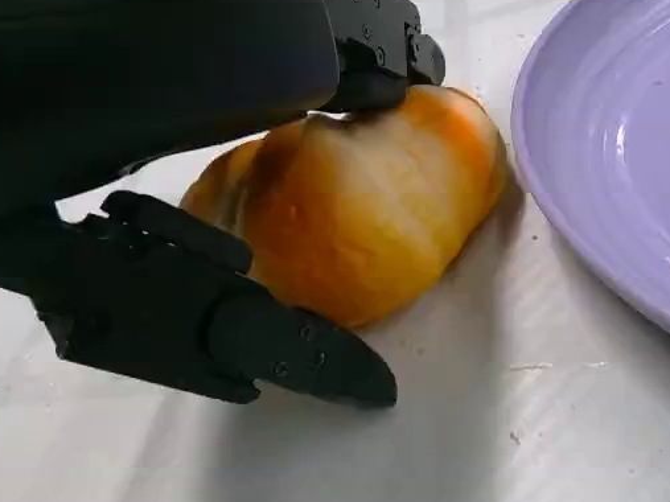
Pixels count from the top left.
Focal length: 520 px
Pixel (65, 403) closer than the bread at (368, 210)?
no

